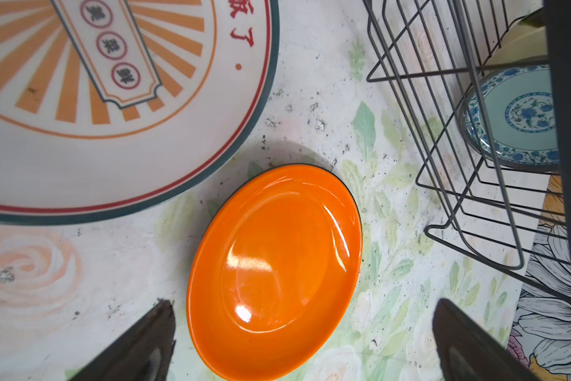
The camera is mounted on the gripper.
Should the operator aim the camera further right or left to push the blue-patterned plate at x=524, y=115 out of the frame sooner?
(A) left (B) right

(A) left

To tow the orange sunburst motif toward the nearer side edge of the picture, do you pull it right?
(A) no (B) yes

(A) no

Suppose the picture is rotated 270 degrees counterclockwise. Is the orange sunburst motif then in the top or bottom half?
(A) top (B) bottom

(A) top

